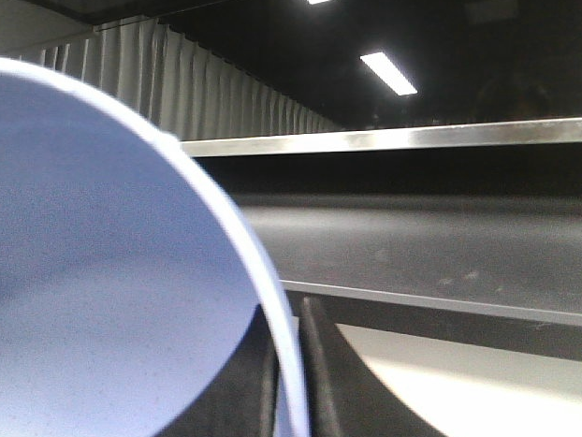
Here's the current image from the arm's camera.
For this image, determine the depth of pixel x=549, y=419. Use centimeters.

It's 31.6 cm away.

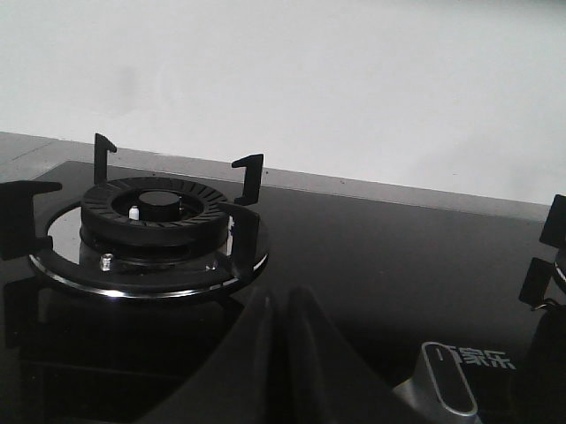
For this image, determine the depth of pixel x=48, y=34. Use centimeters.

It's 53.9 cm away.

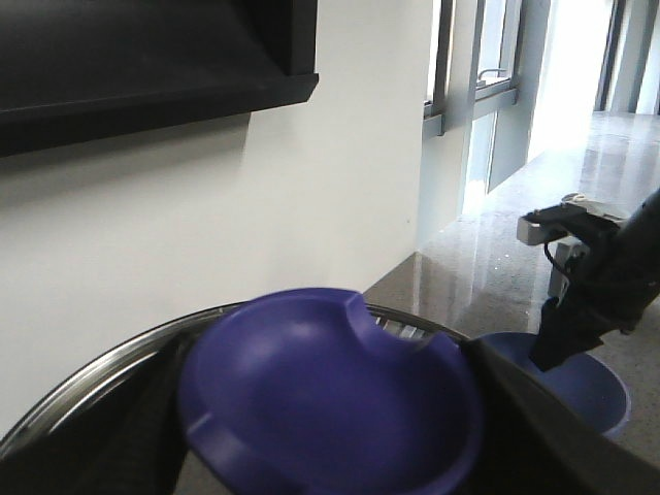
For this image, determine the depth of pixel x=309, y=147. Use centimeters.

It's 55.0 cm away.

